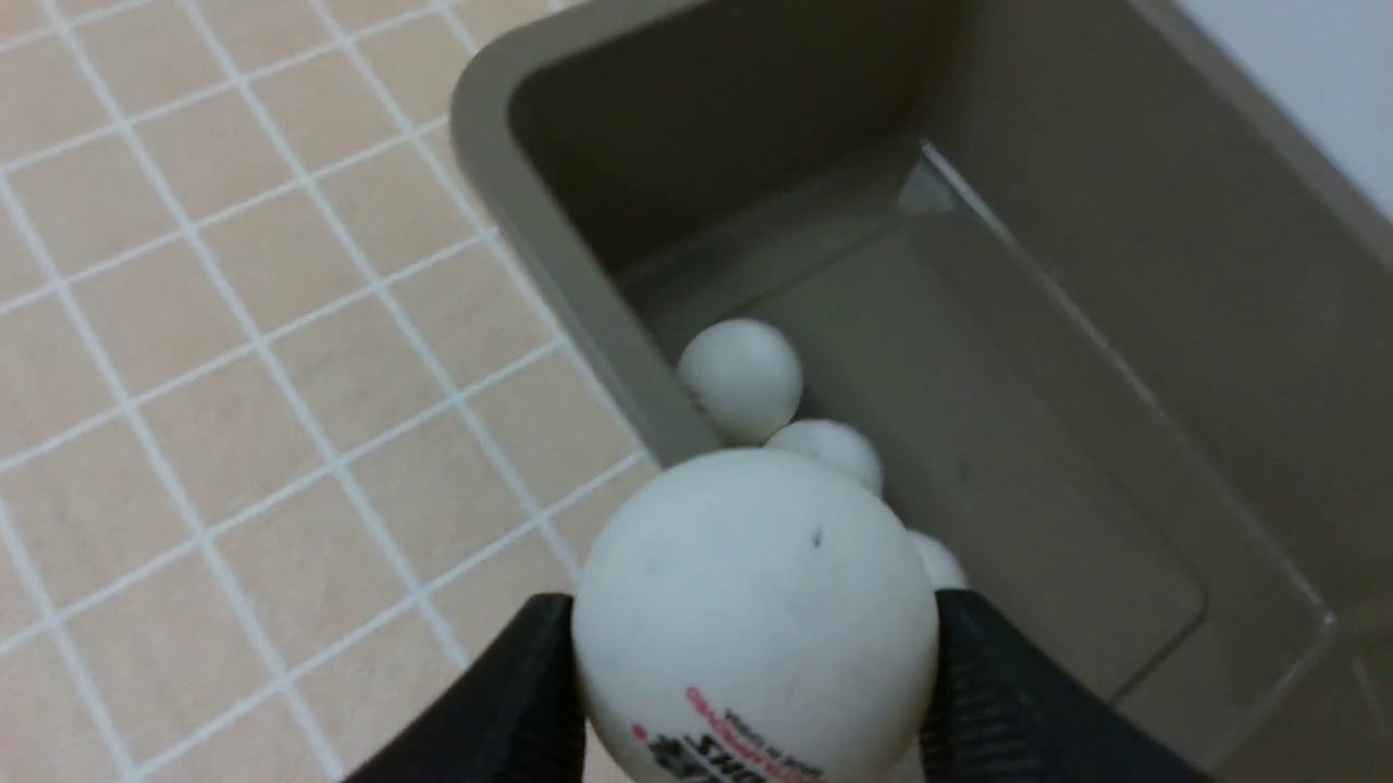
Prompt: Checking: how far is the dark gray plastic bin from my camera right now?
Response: 36.1 cm

